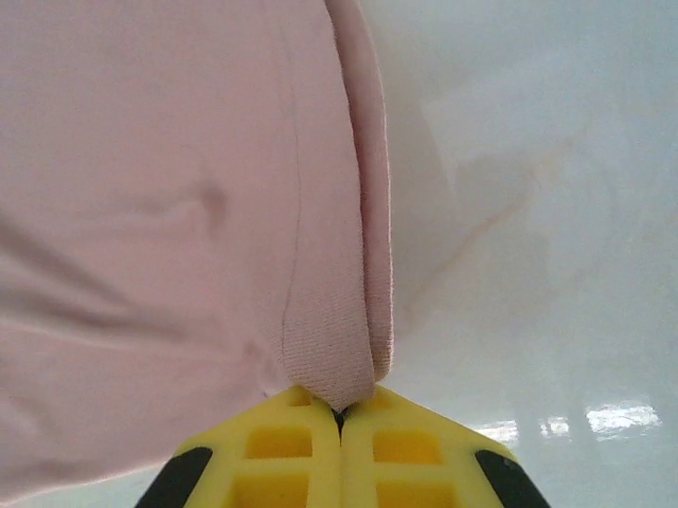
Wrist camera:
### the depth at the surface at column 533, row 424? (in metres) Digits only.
0.174

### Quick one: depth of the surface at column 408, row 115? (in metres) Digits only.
0.172

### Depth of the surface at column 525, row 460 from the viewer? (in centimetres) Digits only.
17.8

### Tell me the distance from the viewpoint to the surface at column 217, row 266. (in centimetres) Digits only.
21.0

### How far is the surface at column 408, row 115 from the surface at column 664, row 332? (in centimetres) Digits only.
12.9

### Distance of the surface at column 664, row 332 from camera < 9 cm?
no

